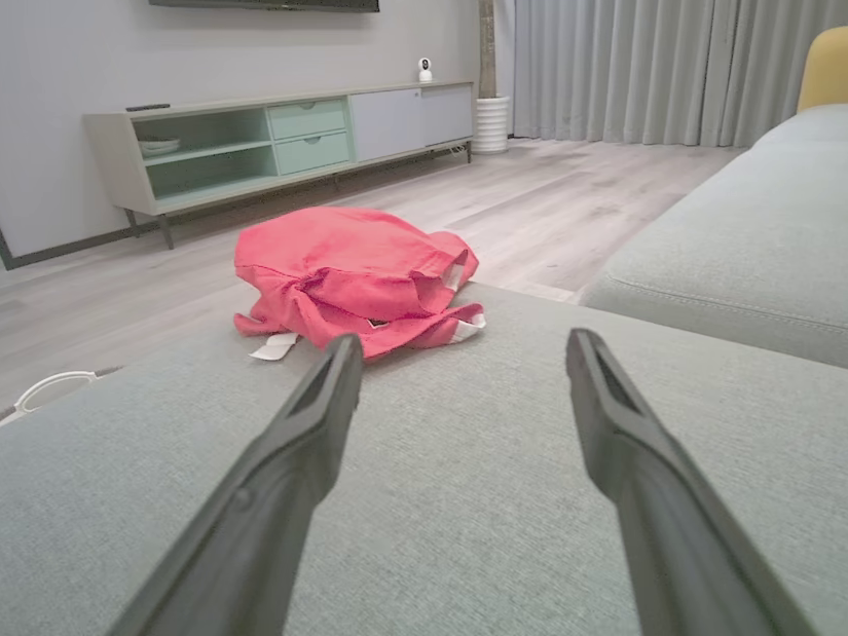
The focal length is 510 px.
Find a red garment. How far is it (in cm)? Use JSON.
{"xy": [344, 267], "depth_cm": 41.7}
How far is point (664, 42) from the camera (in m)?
3.393
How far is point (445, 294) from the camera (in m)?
0.453
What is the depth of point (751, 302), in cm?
53.4
